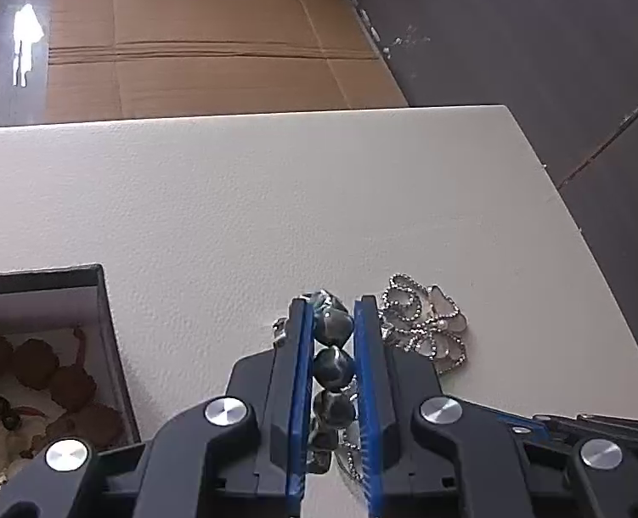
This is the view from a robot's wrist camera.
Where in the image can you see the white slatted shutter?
Not in the image
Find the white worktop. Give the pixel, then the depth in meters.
(182,207), 0.253 metres
